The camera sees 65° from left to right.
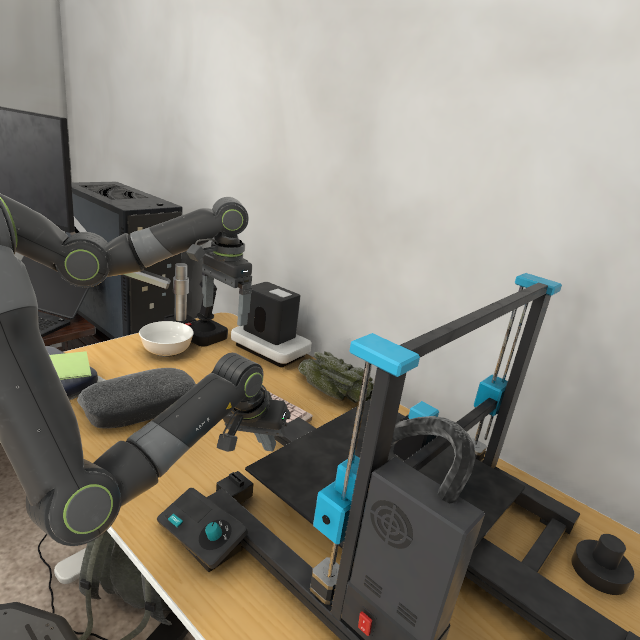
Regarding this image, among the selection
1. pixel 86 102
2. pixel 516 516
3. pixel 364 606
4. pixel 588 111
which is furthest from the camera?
pixel 86 102

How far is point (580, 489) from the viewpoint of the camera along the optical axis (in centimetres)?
117.6

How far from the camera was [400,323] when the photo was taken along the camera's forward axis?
1.418 metres

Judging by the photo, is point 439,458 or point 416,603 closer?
point 416,603

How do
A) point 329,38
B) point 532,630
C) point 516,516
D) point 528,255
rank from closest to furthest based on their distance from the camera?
1. point 532,630
2. point 516,516
3. point 528,255
4. point 329,38

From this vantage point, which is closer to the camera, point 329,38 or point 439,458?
point 439,458

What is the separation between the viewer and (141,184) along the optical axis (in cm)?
217.9

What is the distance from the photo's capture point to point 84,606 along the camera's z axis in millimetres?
1559

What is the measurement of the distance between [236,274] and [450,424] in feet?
1.843

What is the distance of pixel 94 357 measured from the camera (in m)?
1.450

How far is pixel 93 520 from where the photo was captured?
61.6 cm

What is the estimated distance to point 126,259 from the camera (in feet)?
3.151

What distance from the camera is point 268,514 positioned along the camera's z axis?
0.987m

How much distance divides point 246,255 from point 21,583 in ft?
4.212

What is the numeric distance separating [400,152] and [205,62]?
2.838ft

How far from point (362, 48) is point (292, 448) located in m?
1.020

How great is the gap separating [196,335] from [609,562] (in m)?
1.196

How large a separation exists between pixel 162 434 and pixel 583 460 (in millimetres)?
953

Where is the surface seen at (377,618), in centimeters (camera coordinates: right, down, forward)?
(7.8, 40.5, 68.5)

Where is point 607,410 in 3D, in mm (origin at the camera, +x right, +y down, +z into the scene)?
(625, 197, 1098)

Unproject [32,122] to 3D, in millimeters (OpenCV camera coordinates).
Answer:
(-795, -546, 1396)

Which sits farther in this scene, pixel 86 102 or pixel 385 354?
pixel 86 102

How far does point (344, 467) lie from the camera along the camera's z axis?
2.269 feet
